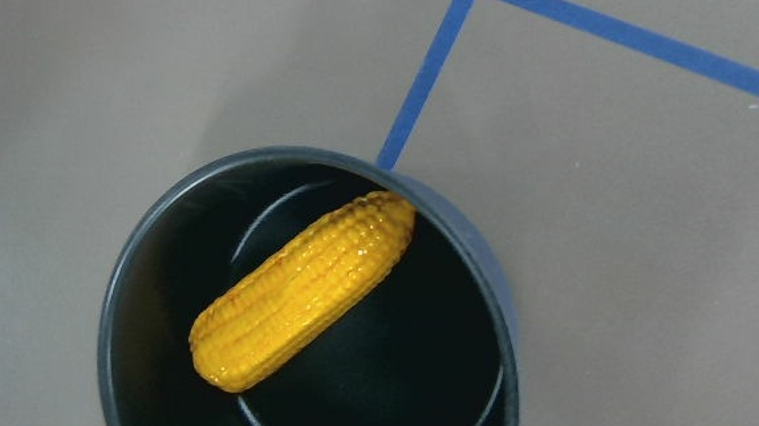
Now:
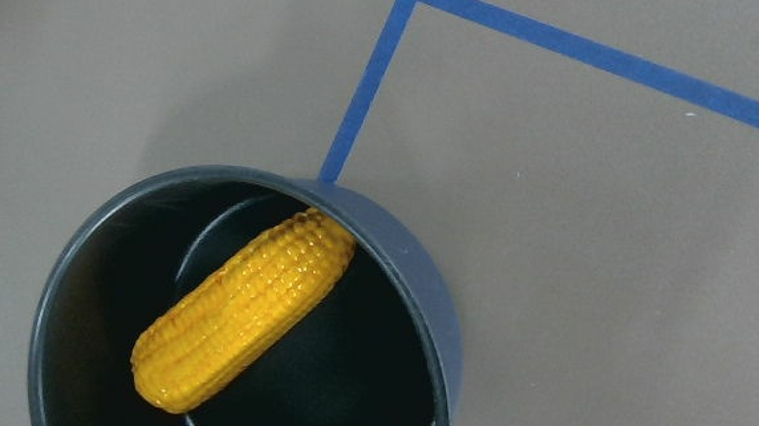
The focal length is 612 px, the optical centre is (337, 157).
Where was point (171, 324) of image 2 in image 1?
[231, 304]
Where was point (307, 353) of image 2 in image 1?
[361, 337]
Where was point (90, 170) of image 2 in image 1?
[148, 155]
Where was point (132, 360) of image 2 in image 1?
[190, 339]
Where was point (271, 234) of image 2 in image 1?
[331, 217]
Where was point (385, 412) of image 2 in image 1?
[439, 396]
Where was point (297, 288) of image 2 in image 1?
[358, 271]
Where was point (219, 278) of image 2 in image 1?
[279, 259]
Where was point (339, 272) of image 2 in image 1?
[397, 257]
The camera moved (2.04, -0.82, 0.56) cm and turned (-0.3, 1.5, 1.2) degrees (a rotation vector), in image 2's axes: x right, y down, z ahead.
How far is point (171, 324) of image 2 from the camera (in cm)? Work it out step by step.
Same point in image 1: (231, 304)
Lens distortion: small
Corrected for the turn = (231, 304) rotated by (0.3, -1.5, -1.2) degrees = (218, 304)
Parallax in x = 218 - 171 = 47 px
Pixels from centre = 218 - 337 = -119 px
Depth = (focal length · move right - pixels from centre · move ahead) / parallax = (612 · 2.04 - (-119) · 0.56) / 47 = (1248.48 - (-66.64)) / 47 = 1315.12 / 47 = 28.0 cm
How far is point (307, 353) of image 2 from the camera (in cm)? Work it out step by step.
Same point in image 1: (361, 337)
Lens distortion: small
Corrected for the turn = (361, 337) rotated by (0.3, -1.5, -1.2) degrees = (349, 333)
Parallax in x = 349 - 307 = 42 px
Pixels from centre = 349 - 337 = 12 px
Depth = (focal length · move right - pixels from centre · move ahead) / parallax = (612 · 2.04 - 12 · 0.56) / 42 = (1248.48 - 6.72) / 42 = 1241.76 / 42 = 29.6 cm
